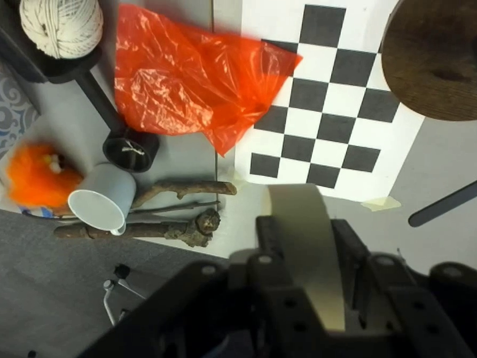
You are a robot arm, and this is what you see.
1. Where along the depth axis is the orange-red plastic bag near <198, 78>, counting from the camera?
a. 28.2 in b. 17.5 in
b
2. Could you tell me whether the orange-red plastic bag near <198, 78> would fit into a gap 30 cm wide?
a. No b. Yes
b
